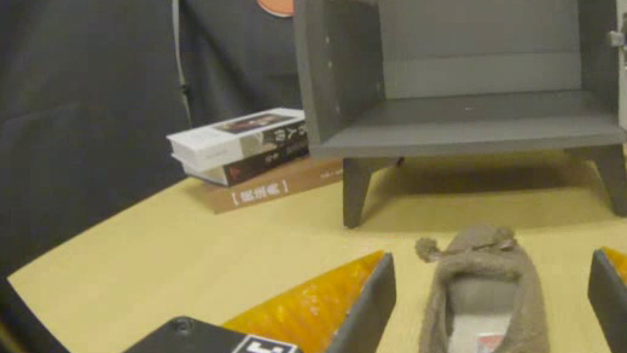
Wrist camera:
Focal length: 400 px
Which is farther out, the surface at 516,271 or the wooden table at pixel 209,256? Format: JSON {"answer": "wooden table at pixel 209,256"}
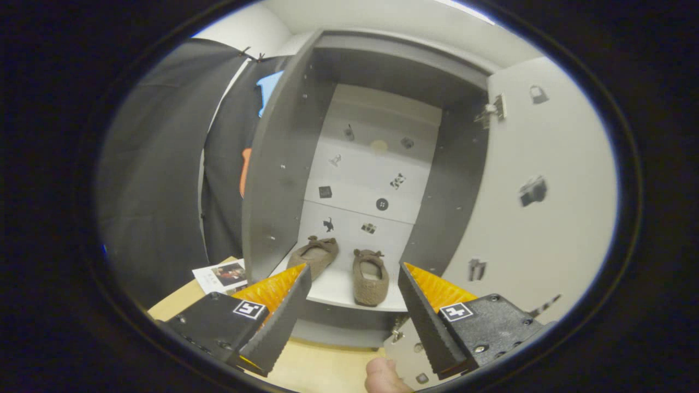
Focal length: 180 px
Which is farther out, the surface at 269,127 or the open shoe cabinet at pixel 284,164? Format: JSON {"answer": "open shoe cabinet at pixel 284,164"}
